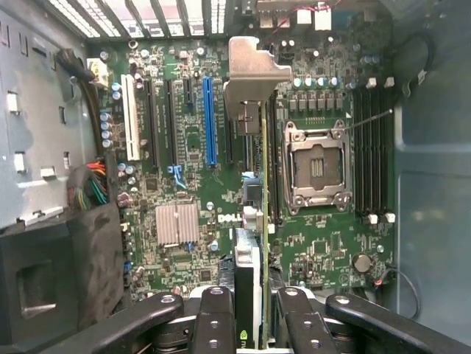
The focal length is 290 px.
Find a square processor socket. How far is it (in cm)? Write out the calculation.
Pixel: (316, 162)
Opposite edges: (315, 130), (318, 205)
Apparent size = sqrt((318 - 315)^2 + (205 - 130)^2) = 75 px
Physical size: about 8.3 cm
Distance from the camera = focal length * physical size / apparent size = 290 * 8.3 / 75 = 32.1 cm
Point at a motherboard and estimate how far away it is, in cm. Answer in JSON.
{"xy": [185, 162], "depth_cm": 31.4}
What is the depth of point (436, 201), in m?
0.270
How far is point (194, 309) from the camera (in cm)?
10.1
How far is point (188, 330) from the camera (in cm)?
9.4
